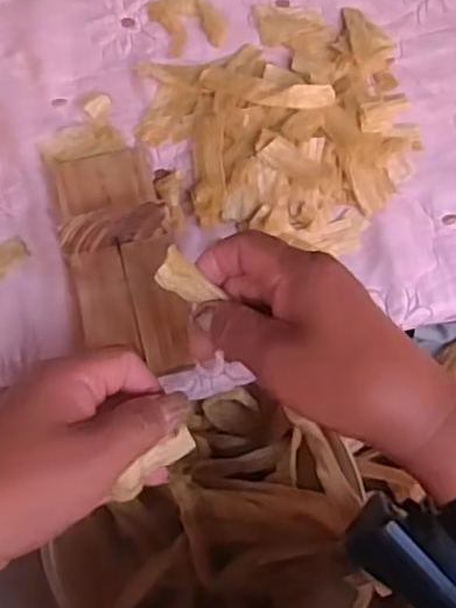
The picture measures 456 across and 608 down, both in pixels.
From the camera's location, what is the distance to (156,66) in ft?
1.731

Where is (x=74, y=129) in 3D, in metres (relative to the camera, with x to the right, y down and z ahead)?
(-0.115, -0.131, 0.505)

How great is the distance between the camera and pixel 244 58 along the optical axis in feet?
1.767

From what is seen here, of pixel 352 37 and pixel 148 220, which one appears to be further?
pixel 352 37

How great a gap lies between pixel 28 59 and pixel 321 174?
247mm

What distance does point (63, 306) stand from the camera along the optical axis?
1.593 ft

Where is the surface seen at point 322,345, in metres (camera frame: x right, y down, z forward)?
(0.042, 0.017, 0.329)

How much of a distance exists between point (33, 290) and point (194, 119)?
0.177m

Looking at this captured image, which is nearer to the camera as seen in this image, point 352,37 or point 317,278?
point 317,278

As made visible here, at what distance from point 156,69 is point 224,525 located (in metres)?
0.358

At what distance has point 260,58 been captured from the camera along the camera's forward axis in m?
0.545

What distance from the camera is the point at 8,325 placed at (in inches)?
18.71

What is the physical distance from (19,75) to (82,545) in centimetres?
37.2

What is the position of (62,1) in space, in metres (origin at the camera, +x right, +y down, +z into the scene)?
(-0.138, -0.252, 0.547)

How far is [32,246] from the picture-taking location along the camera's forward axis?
1.611 feet

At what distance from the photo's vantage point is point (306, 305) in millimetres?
334

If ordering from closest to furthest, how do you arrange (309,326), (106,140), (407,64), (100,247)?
(309,326), (100,247), (106,140), (407,64)

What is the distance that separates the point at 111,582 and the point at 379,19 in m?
0.504

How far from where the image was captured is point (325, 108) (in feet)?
1.719

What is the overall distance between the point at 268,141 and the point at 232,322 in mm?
189

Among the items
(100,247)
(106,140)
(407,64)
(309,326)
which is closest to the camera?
(309,326)

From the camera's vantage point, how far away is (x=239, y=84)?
20.30 inches

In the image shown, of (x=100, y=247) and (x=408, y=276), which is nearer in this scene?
(x=100, y=247)
